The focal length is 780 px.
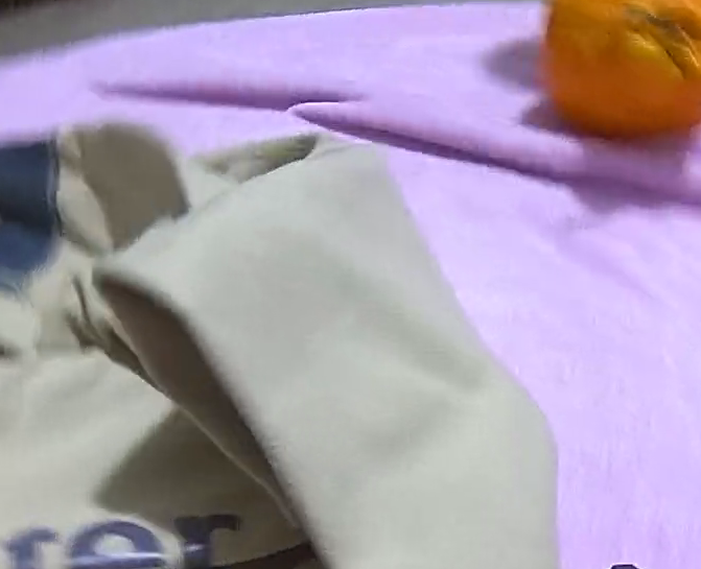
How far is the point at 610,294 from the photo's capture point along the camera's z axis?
286 millimetres

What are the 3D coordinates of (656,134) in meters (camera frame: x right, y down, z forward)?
(0.139, -0.073, 0.337)

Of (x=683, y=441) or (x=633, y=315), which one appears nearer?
(x=683, y=441)

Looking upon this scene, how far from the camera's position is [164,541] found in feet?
0.525

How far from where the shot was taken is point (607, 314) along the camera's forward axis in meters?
0.278

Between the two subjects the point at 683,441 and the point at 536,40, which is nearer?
the point at 683,441

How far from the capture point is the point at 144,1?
202.3cm

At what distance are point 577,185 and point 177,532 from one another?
0.252 metres

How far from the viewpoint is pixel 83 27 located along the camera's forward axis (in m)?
1.932

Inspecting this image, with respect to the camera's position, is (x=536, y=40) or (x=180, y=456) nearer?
(x=180, y=456)

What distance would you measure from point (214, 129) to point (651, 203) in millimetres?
235

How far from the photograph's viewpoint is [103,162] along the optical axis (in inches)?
12.56

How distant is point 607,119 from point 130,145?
21.1 cm

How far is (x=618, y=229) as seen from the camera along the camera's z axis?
31.7 cm

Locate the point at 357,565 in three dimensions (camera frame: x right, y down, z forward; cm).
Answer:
(0.1, 5.1, 13.6)

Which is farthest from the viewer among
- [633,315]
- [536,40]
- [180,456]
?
[536,40]

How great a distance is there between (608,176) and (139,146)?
205mm

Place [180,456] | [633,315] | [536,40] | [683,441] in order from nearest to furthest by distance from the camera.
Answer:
1. [180,456]
2. [683,441]
3. [633,315]
4. [536,40]

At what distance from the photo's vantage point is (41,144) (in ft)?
1.098

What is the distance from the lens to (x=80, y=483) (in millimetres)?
177

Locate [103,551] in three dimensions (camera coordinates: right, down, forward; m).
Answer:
(-0.055, 0.056, 0.157)

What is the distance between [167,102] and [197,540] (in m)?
0.362
